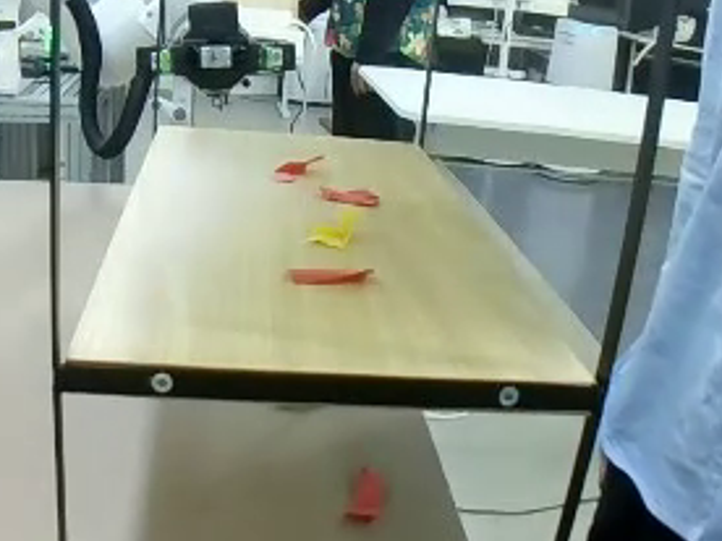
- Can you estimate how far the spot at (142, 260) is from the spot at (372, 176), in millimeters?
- 218 millimeters
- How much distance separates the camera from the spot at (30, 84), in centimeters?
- 239.8 centimeters
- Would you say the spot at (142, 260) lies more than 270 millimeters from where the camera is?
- yes
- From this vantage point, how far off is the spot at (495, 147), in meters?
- 1.814 meters
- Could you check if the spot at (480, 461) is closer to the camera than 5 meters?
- yes
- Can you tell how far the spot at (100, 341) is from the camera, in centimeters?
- 33.9 centimeters
